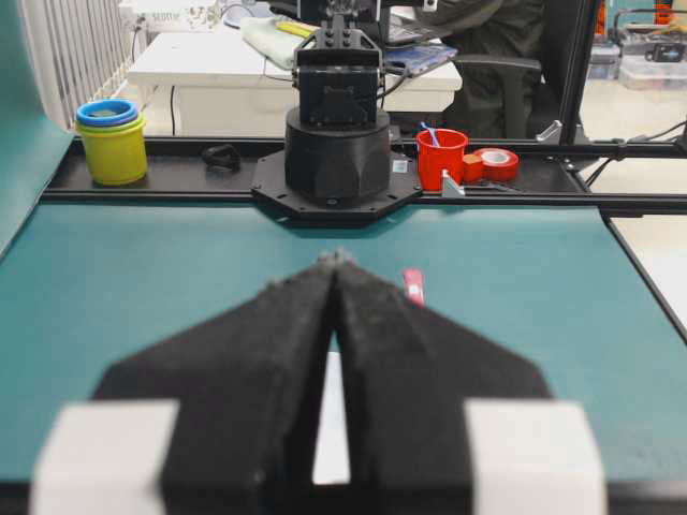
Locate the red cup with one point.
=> (442, 159)
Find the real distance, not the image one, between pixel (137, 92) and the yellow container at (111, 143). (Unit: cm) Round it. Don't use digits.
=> sixty-seven centimetres
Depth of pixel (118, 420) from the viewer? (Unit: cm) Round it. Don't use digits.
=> six centimetres
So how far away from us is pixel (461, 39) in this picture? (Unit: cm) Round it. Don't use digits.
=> one hundred eighty-six centimetres
